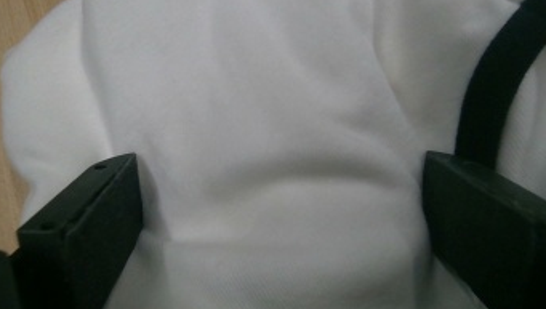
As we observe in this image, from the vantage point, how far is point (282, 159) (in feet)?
0.302

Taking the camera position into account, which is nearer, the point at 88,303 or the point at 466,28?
the point at 88,303

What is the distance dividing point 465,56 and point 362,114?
0.032 meters

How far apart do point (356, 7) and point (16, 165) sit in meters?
0.113

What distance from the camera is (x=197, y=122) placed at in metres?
0.095

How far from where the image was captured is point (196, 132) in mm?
94

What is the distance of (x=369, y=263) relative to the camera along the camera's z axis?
8.4cm

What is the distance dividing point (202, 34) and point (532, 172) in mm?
97

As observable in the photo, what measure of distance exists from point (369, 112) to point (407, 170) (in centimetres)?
1.8

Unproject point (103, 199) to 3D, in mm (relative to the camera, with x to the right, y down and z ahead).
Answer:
(-35, 9, 68)

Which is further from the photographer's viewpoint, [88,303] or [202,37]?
[202,37]

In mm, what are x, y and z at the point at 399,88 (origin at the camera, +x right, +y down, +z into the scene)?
(35, -18, 99)

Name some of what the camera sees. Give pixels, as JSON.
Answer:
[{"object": "black cable", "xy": [506, 68]}]

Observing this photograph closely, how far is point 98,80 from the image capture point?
0.096 meters

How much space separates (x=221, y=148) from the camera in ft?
0.305

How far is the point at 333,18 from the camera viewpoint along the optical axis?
0.338 ft

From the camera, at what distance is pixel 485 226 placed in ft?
0.230
